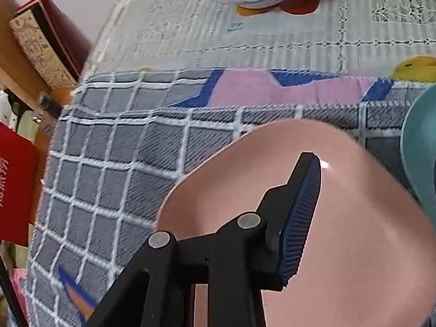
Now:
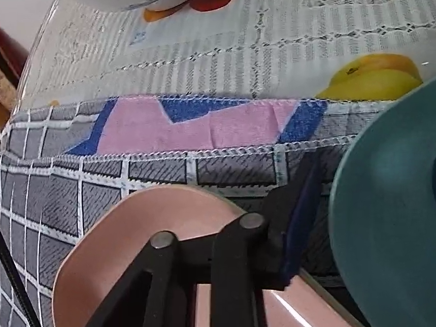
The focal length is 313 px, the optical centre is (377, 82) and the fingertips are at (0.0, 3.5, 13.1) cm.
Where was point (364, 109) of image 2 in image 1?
[417, 86]
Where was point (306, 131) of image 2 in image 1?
[380, 96]
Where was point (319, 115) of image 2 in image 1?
[388, 87]
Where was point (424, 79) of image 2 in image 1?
out of view
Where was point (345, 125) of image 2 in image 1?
[404, 95]
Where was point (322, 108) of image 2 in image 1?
[390, 84]
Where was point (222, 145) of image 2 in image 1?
[323, 101]
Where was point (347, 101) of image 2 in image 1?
[407, 80]
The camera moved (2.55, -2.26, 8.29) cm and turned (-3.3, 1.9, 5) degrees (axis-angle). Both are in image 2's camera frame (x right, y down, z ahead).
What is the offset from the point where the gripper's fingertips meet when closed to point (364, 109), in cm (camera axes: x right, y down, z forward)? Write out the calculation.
In image 1: (417, 86)
Lens distortion: small
Corrected for the turn = (417, 86) rotated by (3.3, -1.9, -5) degrees = (406, 65)
Disparity in y = 65 - 109 = -44 px
Pixels from centre = 65 - 82 = -17 px
Depth = (focal length * move down - pixels from centre * move ahead) / disparity = (313 * (-2.26) - (-17) * 8.29) / (-44) = (-707.38 - (-140.93)) / (-44) = -566.45 / (-44) = 12.9 cm
Right of the camera = (x - centre x) * depth / focal length = (364 - 377) * 12.9 / 313 = -0.5 cm
Down from the camera = (y - centre y) * depth / focal length = (109 - 82) * 12.9 / 313 = 1.1 cm
From the fingertips = (right, down, depth) - fingertips = (-0.5, 1.1, 12.9) - (0.0, 3.5, 13.1) = (-0.5, -2.4, -0.2) cm
Between the fingers? no
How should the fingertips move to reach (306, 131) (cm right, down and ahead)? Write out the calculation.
In image 1: (380, 96)
Lens distortion: small
Corrected for the turn = (380, 96) rotated by (3.3, -1.9, -5) degrees = (370, 78)
Disparity in x = 370 - 306 = 64 px
Pixels from centre = 370 - 377 = -7 px
Depth = (focal length * move right - pixels from centre * move ahead) / disparity = (313 * 2.55 - (-7) * 8.29) / 64 = (798.15 - (-58.03)) / 64 = 856.18 / 64 = 13.4 cm
Right of the camera = (x - centre x) * depth / focal length = (306 - 377) * 13.4 / 313 = -3.0 cm
Down from the camera = (y - centre y) * depth / focal length = (131 - 82) * 13.4 / 313 = 2.1 cm
From the fingertips = (right, down, depth) - fingertips = (-3.0, 2.1, 13.4) - (0.0, 3.5, 13.1) = (-3.0, -1.4, 0.3) cm
Between the fingers? maybe
